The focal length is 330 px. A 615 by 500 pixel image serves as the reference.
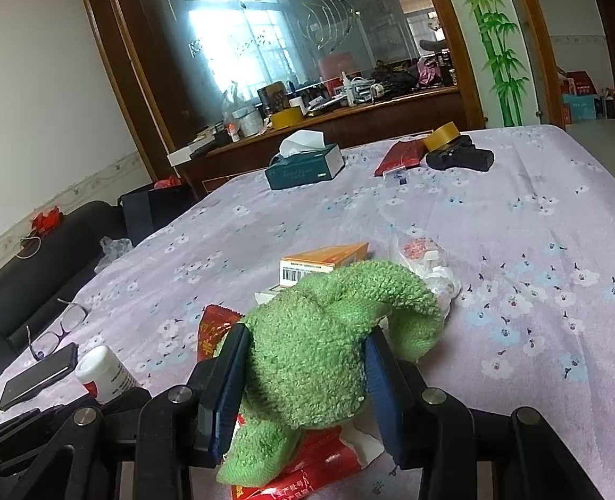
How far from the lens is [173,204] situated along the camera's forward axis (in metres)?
1.362

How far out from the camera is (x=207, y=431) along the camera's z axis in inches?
2.70

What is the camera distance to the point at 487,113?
0.863 meters

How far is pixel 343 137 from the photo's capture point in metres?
0.949

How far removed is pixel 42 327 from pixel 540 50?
191.2 cm

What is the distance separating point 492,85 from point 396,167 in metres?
0.620

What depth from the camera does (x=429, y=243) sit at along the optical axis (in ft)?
0.826

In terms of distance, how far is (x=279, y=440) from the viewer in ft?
0.403

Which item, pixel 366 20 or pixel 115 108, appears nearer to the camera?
pixel 366 20

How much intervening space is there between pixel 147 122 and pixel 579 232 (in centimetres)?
172.7

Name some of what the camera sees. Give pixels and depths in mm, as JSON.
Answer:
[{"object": "green cloth", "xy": [325, 353], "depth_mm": 103}]

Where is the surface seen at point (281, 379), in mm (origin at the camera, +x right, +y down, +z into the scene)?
(-9, 43, 103)

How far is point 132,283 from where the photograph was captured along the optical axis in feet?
1.710

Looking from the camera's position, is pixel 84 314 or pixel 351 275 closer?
pixel 351 275

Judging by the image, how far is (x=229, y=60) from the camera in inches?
46.59

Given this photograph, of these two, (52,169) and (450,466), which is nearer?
(450,466)

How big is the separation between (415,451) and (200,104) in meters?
1.621

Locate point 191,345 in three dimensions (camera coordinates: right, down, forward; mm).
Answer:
(-119, 99, 311)
